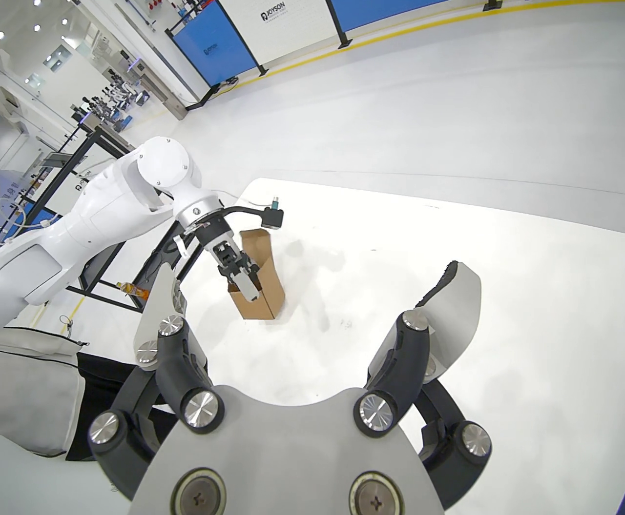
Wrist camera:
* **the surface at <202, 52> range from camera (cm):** 344
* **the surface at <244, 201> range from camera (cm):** 86
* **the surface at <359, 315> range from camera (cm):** 46
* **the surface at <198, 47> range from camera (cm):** 338
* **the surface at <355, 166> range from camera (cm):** 164
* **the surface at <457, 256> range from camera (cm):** 41
